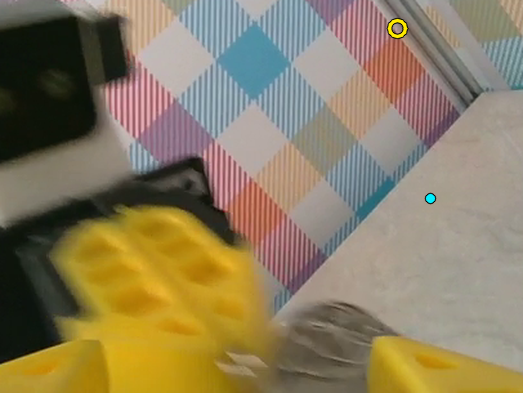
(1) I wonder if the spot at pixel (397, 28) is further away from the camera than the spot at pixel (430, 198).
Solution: yes
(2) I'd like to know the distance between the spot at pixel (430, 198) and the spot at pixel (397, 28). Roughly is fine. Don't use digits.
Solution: thirty-one centimetres
